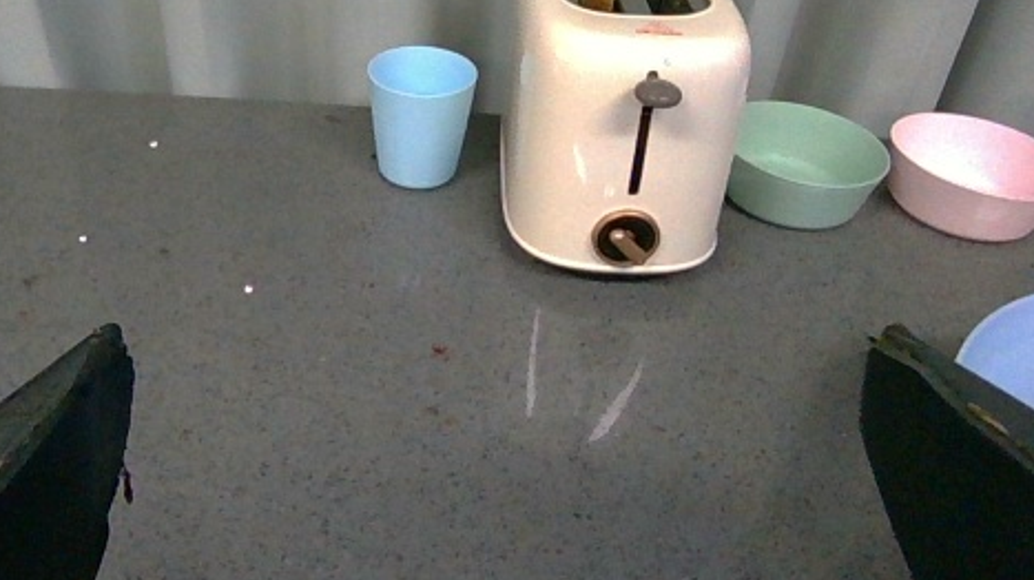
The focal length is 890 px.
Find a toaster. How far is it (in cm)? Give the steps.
Location: (627, 94)
Opposite edges: (515, 90), (740, 114)
Size in the image = √((740 - 515)² + (114 - 90)²) = 226 px
Physical size ≈ 12.8 cm
Depth = focal length × physical size / size in the image = 890 × 12.8 / 226 = 50.4 cm
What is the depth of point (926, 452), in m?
0.087
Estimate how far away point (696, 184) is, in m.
0.512
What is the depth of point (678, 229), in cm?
52.7
